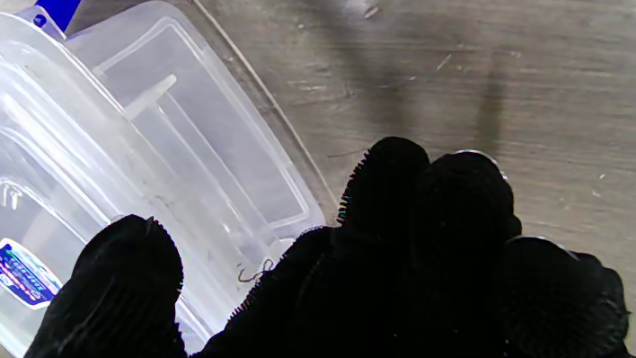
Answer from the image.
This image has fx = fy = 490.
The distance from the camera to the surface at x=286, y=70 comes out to 17.1 cm.
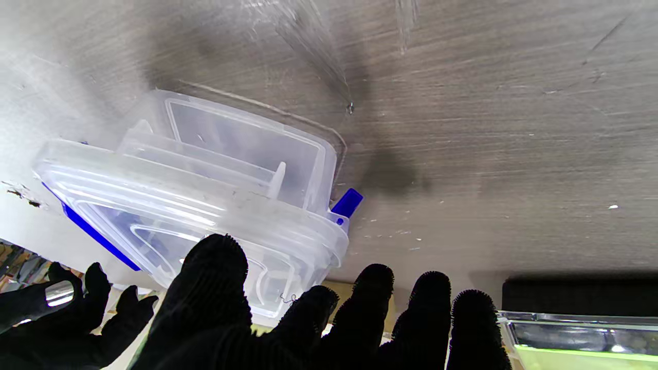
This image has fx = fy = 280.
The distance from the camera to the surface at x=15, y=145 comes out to 27.1 cm.
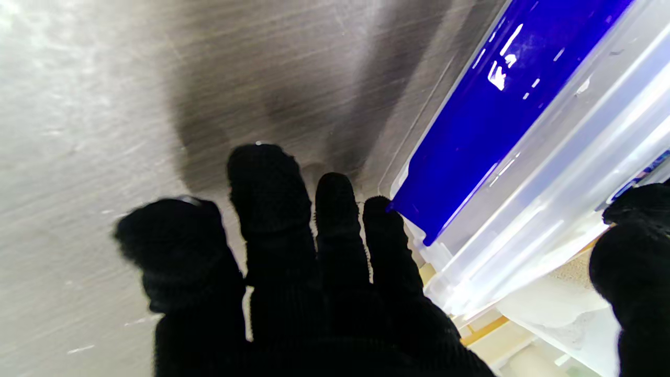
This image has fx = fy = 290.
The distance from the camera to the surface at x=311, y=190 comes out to 14.1 cm.
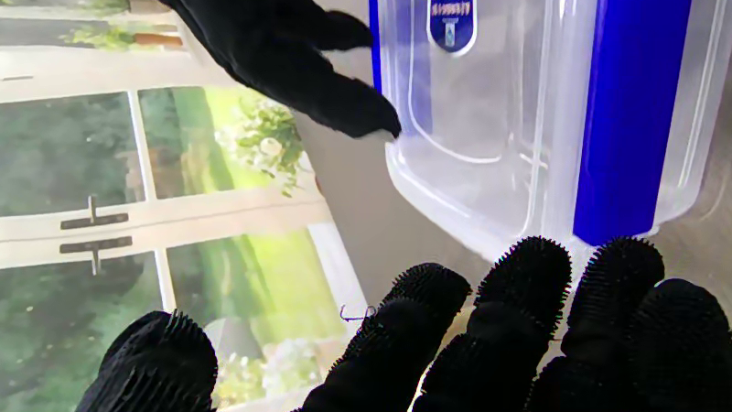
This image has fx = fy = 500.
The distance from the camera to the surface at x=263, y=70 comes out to 16.0 cm.
